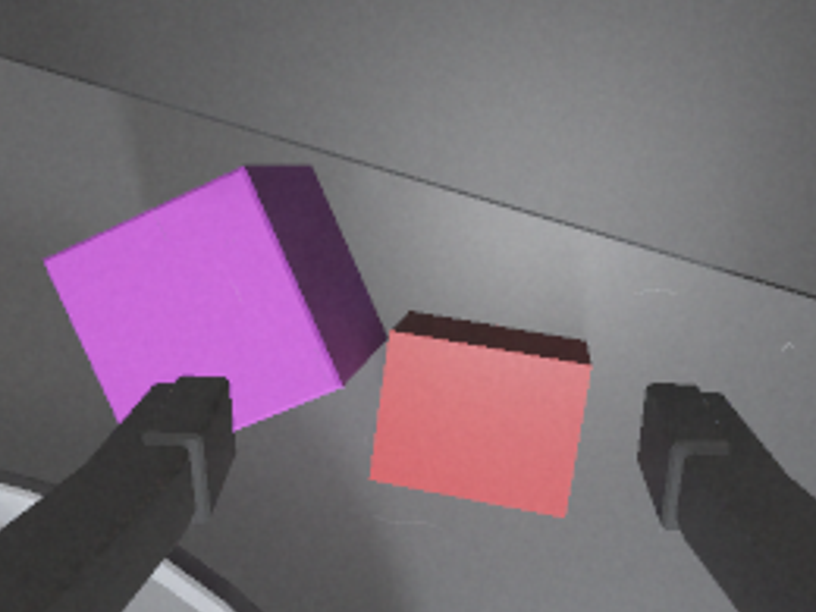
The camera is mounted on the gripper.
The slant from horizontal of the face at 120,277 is 0°.
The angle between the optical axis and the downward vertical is 14°.
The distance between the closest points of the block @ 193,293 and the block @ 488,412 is 0.3 centimeters.
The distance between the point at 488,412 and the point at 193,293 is 5.5 centimeters.
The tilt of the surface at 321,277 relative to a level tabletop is 90°.
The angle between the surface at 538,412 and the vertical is 90°.
